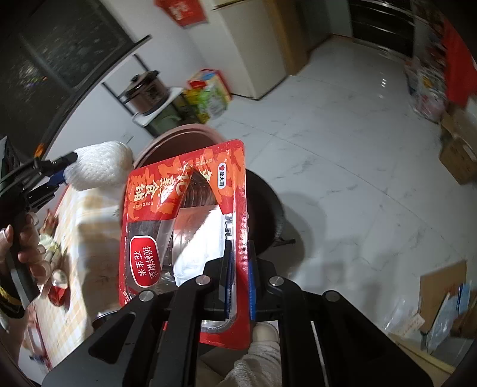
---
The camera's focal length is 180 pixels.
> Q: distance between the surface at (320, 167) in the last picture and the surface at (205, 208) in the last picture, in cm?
98.4 cm
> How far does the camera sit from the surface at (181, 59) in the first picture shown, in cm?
124.1 cm
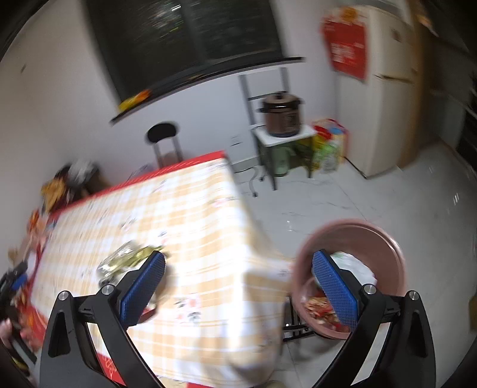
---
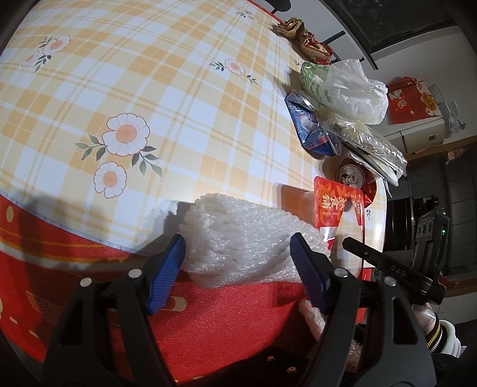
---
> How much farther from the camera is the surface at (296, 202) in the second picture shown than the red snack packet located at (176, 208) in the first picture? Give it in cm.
118.5 cm
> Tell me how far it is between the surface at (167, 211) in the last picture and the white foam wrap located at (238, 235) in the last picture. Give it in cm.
6.2 cm
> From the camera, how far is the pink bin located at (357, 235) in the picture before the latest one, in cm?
35.6 cm
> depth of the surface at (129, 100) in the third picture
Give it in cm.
12.3 cm
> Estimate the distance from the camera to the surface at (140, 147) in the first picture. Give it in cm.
148.5 cm
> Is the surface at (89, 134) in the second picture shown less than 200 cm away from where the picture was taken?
yes
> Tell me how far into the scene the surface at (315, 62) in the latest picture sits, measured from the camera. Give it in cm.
35.8 cm
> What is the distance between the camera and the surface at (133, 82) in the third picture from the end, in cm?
90.6 cm
